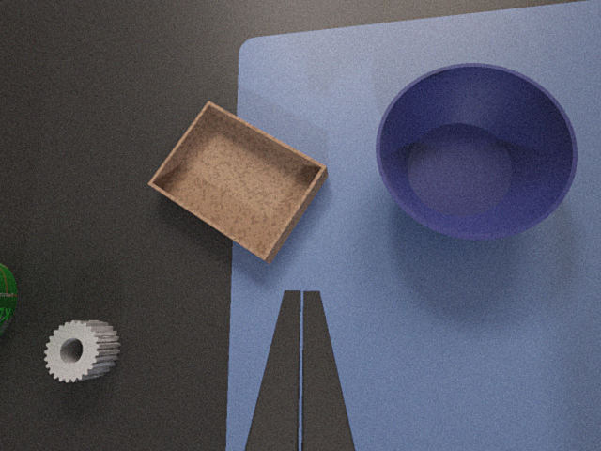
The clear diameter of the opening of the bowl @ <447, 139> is 9 centimeters.
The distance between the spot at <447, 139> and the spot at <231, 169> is 14 centimeters.
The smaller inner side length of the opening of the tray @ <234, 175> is 6 centimeters.
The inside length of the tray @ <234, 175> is 9 centimeters.
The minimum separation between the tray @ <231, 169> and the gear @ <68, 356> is 9 centimeters.
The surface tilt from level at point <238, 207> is 0 degrees.
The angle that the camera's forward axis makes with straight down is 16 degrees.
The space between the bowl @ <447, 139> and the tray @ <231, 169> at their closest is 3 centimeters.
